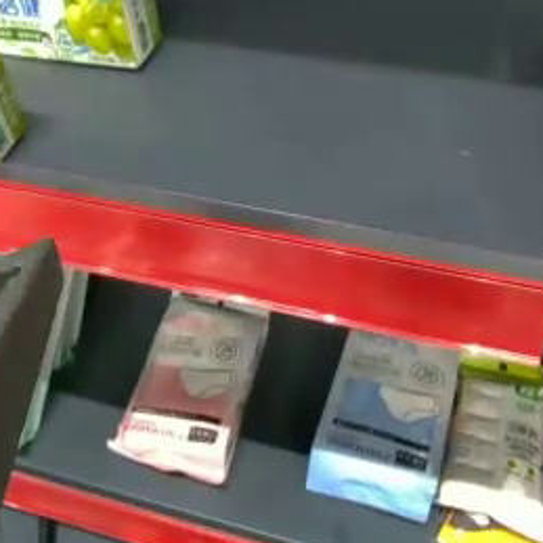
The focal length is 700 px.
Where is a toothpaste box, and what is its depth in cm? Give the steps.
Pixel: (378, 453)
Opposite edges: (323, 413), (445, 437)
Apparent span = √((445 − 323)² + (437 − 413)²) = 124 px
Physical span ≈ 11.6 cm
Depth = focal length × physical span ÷ apparent span = 700 × 11.6 ÷ 124 = 65.5 cm
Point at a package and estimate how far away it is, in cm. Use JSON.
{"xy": [47, 3], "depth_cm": 39.4}
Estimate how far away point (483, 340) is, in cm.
30.3
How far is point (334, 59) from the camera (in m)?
0.413
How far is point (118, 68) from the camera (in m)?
0.411
